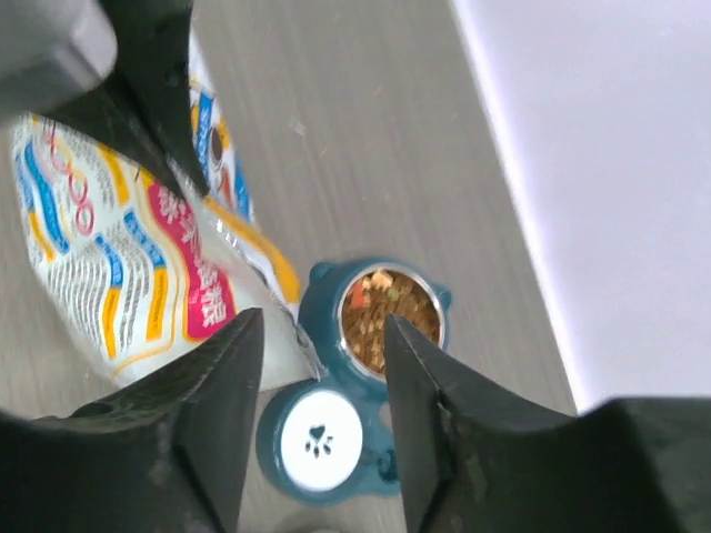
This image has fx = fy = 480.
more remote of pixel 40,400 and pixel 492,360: pixel 492,360
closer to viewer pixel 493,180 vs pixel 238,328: pixel 238,328
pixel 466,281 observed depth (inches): 25.3
